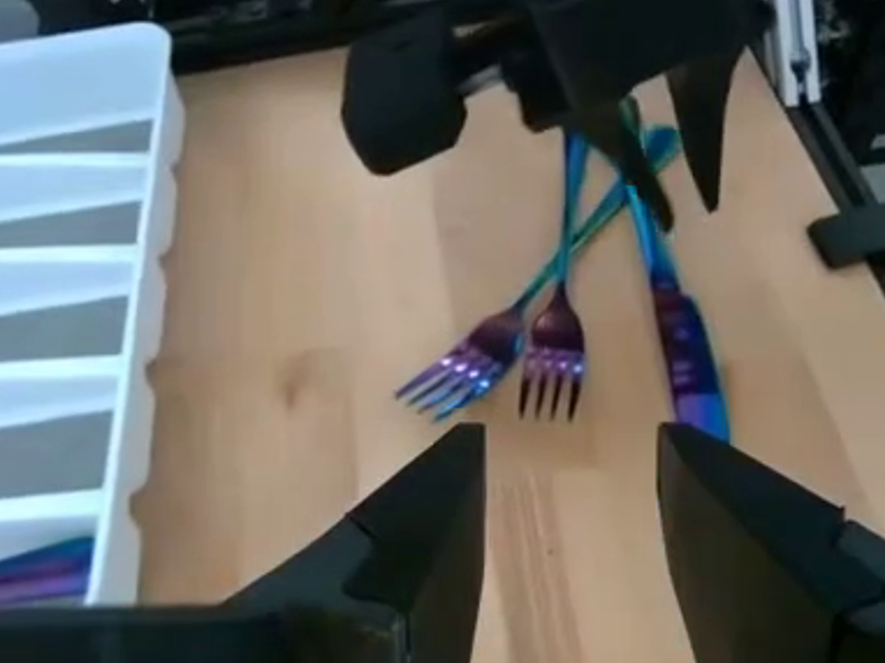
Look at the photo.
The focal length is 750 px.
gripper lateral delta to the teal handle at (612, 207): Right: 3.6 cm
the fork at (457, 379) ahead of fingertips along the tool axis: 19.4 cm
left or right from the gripper to the fork at (457, 379): Left
the teal handle at (612, 207) depth (from camera): 35.8 cm
